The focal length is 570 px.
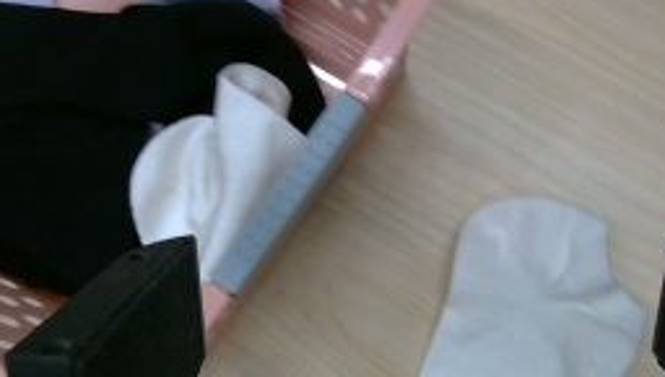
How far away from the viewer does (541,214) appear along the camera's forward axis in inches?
10.22

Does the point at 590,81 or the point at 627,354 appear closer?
the point at 627,354

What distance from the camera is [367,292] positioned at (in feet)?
0.858

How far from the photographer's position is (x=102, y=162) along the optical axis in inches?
10.50

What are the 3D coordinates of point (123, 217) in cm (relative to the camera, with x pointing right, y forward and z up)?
(-9.3, 26.1, -1.3)

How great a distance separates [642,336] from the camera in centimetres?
24.2

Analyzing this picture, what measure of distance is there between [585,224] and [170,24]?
0.213 metres

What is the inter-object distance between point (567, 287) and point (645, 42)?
13.3cm

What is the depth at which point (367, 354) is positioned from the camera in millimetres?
254

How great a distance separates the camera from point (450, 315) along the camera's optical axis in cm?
25.4

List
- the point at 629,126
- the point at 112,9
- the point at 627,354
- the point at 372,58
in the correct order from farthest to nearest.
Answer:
the point at 112,9 > the point at 629,126 > the point at 627,354 > the point at 372,58

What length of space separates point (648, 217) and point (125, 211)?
242 mm

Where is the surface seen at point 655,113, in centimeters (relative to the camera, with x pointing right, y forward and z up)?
(16.0, 26.9, 3.7)

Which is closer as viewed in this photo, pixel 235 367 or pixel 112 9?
pixel 235 367

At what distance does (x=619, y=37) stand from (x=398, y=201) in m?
0.142

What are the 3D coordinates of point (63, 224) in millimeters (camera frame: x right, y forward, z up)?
(-118, 259, -17)

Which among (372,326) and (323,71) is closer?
(372,326)

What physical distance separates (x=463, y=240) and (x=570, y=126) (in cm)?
7.9

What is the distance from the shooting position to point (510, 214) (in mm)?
262

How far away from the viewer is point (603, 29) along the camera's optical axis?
11.19 inches

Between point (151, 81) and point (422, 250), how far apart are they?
0.146 meters

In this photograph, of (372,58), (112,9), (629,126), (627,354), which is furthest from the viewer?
(112,9)

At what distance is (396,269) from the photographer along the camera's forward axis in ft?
0.862
